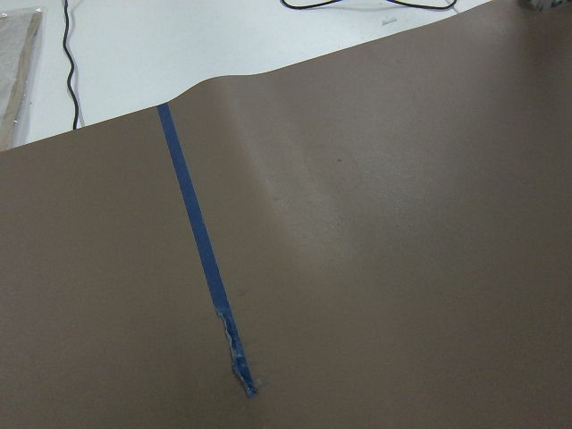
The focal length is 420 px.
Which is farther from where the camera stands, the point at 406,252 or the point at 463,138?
the point at 463,138

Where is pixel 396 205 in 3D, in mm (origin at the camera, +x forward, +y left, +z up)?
(312, -82, 9)

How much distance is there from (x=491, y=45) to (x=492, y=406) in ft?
1.036

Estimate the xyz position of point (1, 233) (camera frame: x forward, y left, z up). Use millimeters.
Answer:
(318, 219, -13)

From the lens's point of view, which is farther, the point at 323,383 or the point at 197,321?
the point at 197,321

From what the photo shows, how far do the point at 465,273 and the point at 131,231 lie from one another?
0.793ft

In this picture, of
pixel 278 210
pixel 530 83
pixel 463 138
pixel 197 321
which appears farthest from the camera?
pixel 530 83

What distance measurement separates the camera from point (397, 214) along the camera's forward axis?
0.308 meters

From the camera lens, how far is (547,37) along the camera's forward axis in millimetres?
388

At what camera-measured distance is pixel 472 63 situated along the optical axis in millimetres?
377

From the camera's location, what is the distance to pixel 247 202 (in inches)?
12.59

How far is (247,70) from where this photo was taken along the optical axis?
538 mm

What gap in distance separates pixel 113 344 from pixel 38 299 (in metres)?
0.067

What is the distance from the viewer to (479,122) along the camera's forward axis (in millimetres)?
345

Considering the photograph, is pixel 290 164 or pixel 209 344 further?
pixel 290 164

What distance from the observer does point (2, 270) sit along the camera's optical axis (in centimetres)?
30.3

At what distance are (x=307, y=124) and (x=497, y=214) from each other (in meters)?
0.164

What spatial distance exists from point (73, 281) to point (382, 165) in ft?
0.806

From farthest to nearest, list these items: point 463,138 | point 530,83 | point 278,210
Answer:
point 530,83, point 463,138, point 278,210

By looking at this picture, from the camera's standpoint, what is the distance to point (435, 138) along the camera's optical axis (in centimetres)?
33.9

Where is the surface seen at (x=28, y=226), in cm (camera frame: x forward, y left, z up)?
(32.0, 19.9, -0.7)

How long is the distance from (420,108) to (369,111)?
0.142 ft

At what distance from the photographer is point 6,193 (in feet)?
1.101
